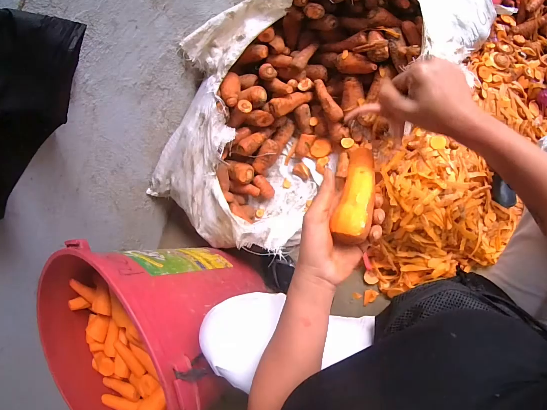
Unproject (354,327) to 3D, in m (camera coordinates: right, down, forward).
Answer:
(0.119, 0.186, 0.427)

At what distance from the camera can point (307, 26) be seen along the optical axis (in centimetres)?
71.6

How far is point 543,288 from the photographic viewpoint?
0.833 ft

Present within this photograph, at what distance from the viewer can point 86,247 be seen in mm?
468

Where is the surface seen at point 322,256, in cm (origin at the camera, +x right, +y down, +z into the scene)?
(5.1, 5.4, 31.4)

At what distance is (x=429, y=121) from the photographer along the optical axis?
10.59 inches

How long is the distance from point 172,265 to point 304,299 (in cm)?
35.9

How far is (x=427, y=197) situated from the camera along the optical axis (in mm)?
620

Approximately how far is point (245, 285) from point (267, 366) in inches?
17.67

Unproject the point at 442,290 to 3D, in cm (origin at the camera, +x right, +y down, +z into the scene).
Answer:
(19.8, 9.9, 31.0)

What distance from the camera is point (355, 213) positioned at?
30.4 centimetres

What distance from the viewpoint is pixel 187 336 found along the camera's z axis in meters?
0.452

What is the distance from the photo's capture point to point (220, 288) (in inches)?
25.93

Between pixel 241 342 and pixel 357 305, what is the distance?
0.522m

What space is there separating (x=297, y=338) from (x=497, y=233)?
0.641 m

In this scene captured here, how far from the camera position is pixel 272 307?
40.9cm
